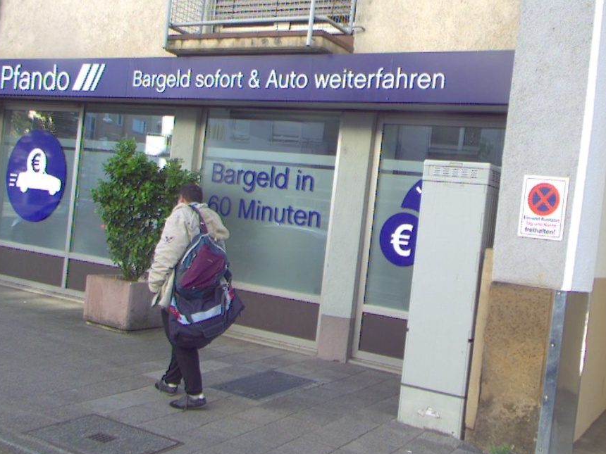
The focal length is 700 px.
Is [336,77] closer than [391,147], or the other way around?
[336,77]

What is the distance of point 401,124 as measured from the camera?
6.77m

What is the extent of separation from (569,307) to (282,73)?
146 inches

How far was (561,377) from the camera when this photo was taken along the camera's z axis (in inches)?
175

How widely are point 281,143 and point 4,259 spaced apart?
408cm

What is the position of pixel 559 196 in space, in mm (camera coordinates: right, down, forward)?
(1701, -198, 4476)

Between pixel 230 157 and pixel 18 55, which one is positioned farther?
pixel 18 55

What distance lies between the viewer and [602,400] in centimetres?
596

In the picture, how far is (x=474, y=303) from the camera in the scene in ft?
15.6

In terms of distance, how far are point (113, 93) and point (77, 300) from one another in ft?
8.62

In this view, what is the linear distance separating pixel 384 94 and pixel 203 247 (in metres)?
2.33

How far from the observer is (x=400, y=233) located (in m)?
6.71

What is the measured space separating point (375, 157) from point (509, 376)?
2.94 meters

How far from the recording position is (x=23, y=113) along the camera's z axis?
10387 millimetres

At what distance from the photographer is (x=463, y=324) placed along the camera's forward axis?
4799mm

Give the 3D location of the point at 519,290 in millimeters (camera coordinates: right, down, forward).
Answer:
(1447, 406, 4513)

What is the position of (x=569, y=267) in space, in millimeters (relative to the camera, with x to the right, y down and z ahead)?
(1754, 255, 4427)

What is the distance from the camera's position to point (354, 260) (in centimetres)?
686

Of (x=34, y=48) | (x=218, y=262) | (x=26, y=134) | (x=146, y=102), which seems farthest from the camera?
(x=26, y=134)

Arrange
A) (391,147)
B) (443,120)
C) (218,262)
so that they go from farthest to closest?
(391,147)
(443,120)
(218,262)

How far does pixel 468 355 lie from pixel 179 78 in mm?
4441

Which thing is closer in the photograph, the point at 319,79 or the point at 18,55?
the point at 319,79

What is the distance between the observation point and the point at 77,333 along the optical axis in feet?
23.8
